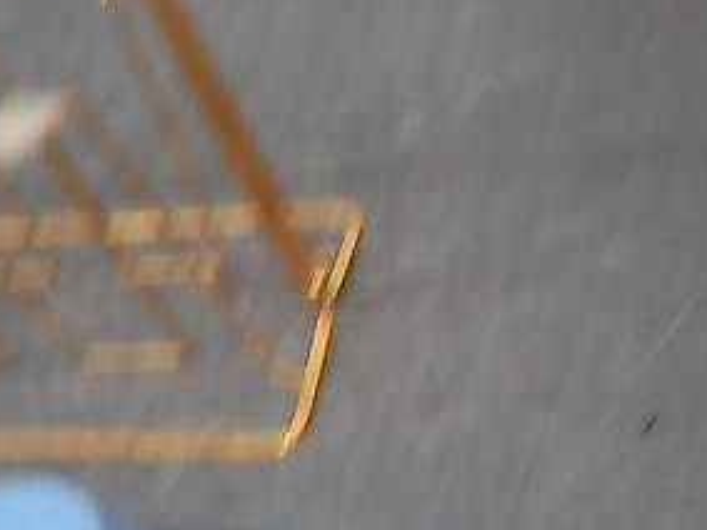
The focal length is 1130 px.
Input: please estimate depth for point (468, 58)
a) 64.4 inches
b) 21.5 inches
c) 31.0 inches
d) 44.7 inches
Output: b)
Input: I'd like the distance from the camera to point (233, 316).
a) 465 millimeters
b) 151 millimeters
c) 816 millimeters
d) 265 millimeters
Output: a)
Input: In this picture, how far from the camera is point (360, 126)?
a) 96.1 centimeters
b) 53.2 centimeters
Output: b)
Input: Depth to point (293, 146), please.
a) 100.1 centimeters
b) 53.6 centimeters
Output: b)
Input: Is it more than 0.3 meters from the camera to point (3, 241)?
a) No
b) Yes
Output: b)
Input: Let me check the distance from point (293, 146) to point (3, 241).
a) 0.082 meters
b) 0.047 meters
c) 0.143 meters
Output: c)
